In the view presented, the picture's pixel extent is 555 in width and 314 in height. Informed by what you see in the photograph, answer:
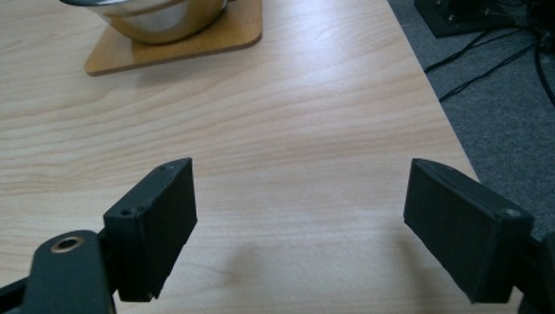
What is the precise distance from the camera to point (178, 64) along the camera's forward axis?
0.203 m

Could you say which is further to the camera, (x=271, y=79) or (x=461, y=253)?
(x=271, y=79)

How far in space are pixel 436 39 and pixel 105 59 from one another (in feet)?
4.442

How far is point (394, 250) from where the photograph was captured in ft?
0.352

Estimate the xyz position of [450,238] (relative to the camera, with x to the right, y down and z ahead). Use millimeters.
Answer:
(46, 21, 74)

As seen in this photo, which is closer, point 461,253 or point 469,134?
point 461,253

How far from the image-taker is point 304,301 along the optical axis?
0.338ft

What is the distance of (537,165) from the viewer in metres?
0.818

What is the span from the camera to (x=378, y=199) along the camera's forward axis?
120 mm

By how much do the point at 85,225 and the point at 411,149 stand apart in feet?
0.523

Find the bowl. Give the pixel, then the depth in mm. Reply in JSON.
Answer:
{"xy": [157, 20], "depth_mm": 186}

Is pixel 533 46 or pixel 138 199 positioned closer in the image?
pixel 138 199

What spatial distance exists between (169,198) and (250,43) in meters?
0.152

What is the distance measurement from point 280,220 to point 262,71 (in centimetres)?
10.2

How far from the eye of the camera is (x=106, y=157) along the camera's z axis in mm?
161

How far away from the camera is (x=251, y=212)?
0.416ft

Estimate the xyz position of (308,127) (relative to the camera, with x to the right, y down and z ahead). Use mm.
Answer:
(17, -16, 149)

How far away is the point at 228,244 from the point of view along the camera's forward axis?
4.73 inches
